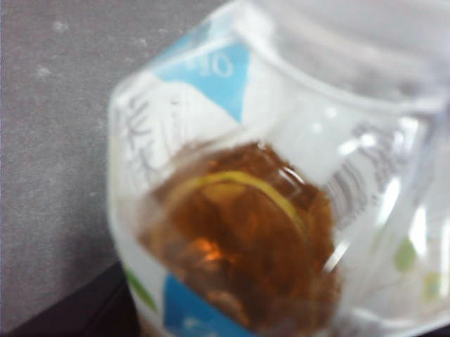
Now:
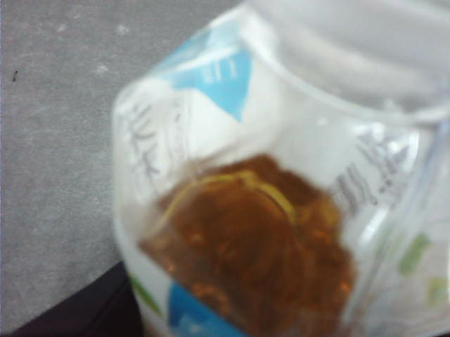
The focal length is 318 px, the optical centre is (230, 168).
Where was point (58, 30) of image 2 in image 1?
out of view
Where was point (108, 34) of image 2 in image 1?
[41, 32]
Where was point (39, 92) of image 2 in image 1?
out of view
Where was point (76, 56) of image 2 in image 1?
[7, 58]
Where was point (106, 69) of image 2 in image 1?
[45, 71]
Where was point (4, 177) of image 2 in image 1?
out of view
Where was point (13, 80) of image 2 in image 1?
out of view
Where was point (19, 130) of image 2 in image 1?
out of view
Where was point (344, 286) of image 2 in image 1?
on the gripper
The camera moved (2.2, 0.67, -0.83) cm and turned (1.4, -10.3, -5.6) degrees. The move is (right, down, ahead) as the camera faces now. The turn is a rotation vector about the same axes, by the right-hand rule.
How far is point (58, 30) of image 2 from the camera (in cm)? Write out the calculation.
Same point in image 1: out of view, so can't triangulate
Depth by eye ≈ 35.7 cm
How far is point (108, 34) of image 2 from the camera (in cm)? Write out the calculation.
Same point in image 1: (41, 32)
Lens distortion: small
Corrected for the turn = (41, 32) rotated by (-1.4, 10.3, 5.6) degrees = (125, 38)
Disparity in x = 125 - 108 = 17 px
Pixels from centre = 125 - 230 = -105 px
Depth = (focal length * move right - pixels from centre * move ahead) / disparity = (318 * 2.2 - (-105) * (-0.83)) / 17 = (699.6 - 87.15) / 17 = 612.45 / 17 = 36.0 cm
